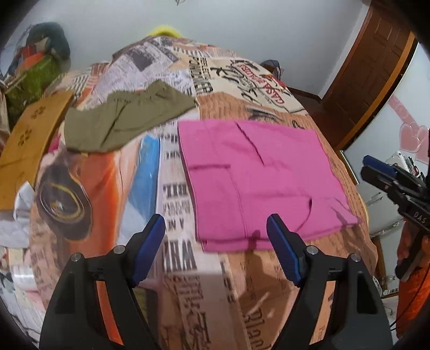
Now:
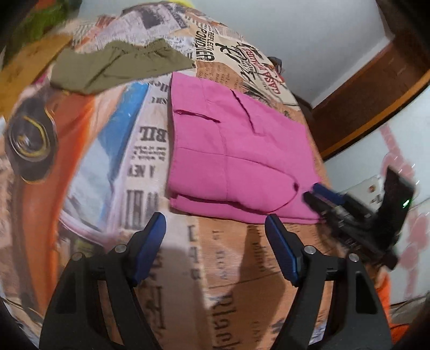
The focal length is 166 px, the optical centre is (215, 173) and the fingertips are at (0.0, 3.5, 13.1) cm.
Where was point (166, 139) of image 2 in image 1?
[187, 192]
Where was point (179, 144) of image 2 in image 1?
[198, 198]
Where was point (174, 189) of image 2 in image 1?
[202, 236]
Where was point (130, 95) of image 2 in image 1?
[146, 152]
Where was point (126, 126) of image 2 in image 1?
[150, 187]
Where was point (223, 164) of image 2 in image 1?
[238, 207]
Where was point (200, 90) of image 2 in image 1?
[205, 135]
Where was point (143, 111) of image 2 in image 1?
[161, 169]
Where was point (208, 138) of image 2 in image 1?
[221, 188]
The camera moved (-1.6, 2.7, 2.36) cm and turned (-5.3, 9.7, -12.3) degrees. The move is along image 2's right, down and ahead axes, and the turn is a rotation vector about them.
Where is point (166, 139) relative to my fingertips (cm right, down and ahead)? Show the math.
Match in image 1: (187, 192)
Lens distortion: too large to triangulate
Depth by eye ≈ 15.2 cm
Right of the camera ≈ -4.8 cm
Down from the camera ≈ -3.3 cm
Offset = (right, down, depth) - fingertips = (-4.8, -3.3, 15.2) - (0.0, 3.5, 13.1) = (-4.8, -6.8, 2.1) cm
Between the fingers? no
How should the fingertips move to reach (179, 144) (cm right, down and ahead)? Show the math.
Match in image 1: (198, 198)
Lens distortion: small
Without the rotation = (198, 198) rotated by (5.3, -9.7, 12.3) degrees = (166, 176)
Shift in y = 176 - 144 = 32 px
Pixels from centre = 176 - 173 = 3 px
Depth = (focal length * move down - pixels from centre * move ahead) / shift = (166 * 2.7 - 3 * 2.36) / 32 = (448.2 - 7.08) / 32 = 441.12 / 32 = 13.8 cm
Right of the camera = (x - centre x) * depth / focal length = (179 - 215) * 13.8 / 166 = -3.0 cm
Down from the camera = (y - centre y) * depth / focal length = (144 - 173) * 13.8 / 166 = -2.4 cm
Offset = (right, down, depth) - fingertips = (-3.0, -2.4, 13.8) - (0.0, 3.5, 13.1) = (-3.0, -5.9, 0.7) cm
Between the fingers? no
